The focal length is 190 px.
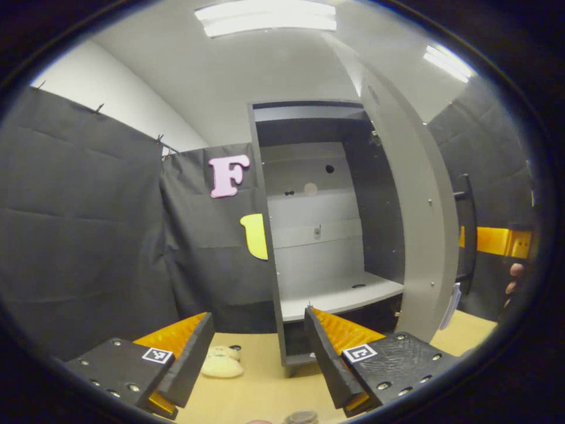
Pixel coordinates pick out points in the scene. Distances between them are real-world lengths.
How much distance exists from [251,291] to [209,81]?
7.365 ft

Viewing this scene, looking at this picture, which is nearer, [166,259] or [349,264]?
[349,264]

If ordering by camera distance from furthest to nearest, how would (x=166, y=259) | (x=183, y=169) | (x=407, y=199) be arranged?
(x=183, y=169) > (x=166, y=259) > (x=407, y=199)

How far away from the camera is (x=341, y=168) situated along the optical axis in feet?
2.512

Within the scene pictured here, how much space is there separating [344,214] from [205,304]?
922 mm

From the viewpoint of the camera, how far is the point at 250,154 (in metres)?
1.219

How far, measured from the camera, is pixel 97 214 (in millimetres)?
538

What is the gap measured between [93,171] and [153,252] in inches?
23.56

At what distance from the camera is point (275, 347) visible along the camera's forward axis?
0.649m

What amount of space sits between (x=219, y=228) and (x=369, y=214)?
2.586 ft

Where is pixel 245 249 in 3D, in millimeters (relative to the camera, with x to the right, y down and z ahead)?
(-201, 237, 1013)

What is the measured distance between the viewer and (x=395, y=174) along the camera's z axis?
1.483ft

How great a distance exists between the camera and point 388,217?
0.537 meters

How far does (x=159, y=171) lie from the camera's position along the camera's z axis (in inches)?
41.03

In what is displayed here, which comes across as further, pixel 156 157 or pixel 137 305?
pixel 156 157

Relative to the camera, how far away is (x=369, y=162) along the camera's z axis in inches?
23.18

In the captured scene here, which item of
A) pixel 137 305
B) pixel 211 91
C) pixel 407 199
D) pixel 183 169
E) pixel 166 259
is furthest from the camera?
pixel 211 91

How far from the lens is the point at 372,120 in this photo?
479mm

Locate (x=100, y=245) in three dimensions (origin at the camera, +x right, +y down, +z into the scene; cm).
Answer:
(-78.6, 16.6, 52.2)

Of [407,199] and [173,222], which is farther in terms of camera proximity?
[173,222]

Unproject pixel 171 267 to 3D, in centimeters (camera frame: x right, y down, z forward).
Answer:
(-63.3, 37.2, 91.1)

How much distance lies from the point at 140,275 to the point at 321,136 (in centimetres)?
111.1

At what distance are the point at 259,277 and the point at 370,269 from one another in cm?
59.6
